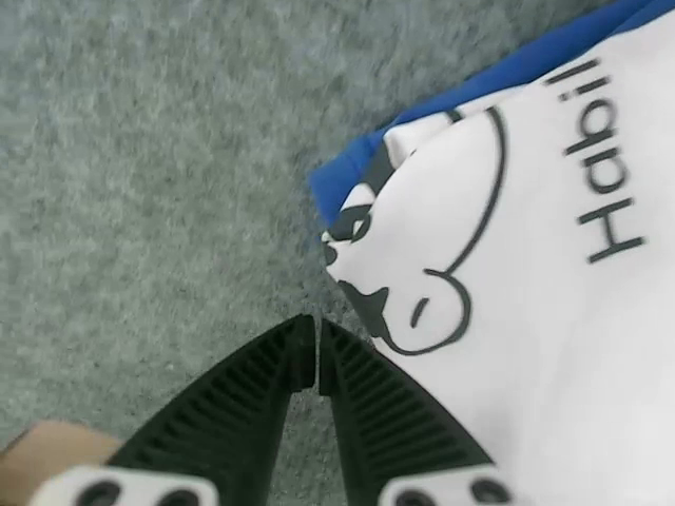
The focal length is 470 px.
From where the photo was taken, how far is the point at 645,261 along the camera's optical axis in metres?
0.146

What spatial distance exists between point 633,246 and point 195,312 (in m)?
0.170

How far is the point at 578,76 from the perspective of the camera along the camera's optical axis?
13.9cm

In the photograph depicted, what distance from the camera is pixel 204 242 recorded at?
0.203 metres

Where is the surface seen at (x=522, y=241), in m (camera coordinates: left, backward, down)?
(-0.052, -0.142, -0.003)

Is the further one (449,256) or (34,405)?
(34,405)

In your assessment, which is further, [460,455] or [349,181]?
[349,181]

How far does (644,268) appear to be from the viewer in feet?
0.480

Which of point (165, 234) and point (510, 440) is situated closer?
point (510, 440)

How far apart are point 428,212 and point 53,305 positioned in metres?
0.169

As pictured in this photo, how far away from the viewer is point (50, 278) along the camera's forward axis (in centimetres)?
20.3

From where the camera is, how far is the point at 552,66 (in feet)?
0.502

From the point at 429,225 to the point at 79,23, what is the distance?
5.93 inches

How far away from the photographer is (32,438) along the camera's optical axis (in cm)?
22.0

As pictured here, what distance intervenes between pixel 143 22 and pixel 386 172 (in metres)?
0.113

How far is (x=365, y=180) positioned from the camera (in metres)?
0.148

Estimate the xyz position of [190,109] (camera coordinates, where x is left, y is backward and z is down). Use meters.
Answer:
(0.062, -0.188, -0.057)

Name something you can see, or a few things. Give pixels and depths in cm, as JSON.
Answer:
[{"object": "white shirt", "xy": [547, 317], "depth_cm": 14.6}, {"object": "blue shirt", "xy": [344, 186], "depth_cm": 15.7}]
